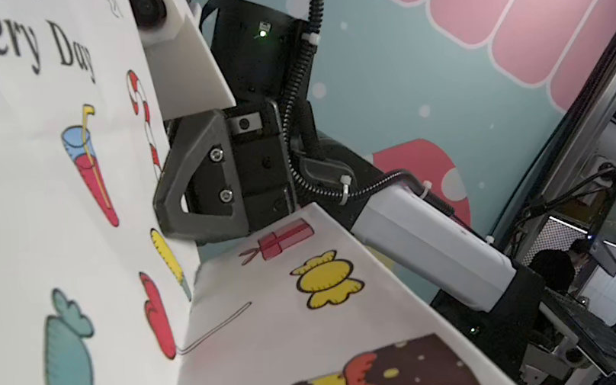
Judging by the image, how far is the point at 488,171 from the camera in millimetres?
775

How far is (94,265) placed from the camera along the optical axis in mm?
120

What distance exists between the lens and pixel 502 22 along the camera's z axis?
747mm

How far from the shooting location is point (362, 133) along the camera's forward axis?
0.757 m

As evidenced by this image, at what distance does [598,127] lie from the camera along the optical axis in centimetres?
74.9

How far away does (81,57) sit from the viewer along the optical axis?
6.36 inches

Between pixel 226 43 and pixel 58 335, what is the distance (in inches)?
11.15

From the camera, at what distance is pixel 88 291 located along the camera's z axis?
0.110 metres

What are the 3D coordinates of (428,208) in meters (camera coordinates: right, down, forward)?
(0.103, 0.015, 0.446)

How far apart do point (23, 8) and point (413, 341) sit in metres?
0.118

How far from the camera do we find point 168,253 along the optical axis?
0.640 feet

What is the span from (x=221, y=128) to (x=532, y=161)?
63.1 centimetres

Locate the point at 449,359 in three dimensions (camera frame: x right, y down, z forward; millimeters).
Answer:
(28, 31, 100)

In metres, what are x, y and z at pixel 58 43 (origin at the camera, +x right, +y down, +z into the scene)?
(-0.069, -0.037, 0.145)

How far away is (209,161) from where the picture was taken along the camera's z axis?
260 millimetres

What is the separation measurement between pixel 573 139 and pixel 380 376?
2.444ft

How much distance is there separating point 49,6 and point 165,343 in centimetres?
9.2

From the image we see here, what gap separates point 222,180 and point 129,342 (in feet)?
0.503
